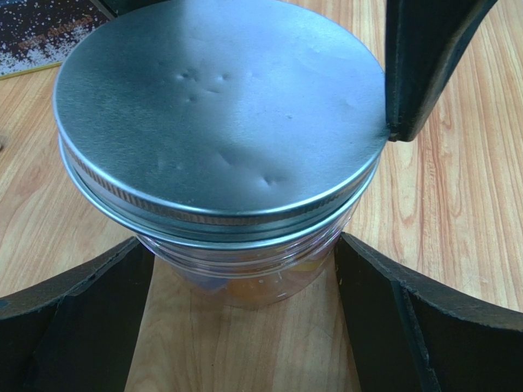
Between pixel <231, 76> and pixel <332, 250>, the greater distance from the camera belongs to pixel <332, 250>.
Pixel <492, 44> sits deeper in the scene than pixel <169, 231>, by 141mm.
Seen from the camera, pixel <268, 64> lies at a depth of 89mm.
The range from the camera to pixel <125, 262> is 111mm.
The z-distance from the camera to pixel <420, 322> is 78mm.
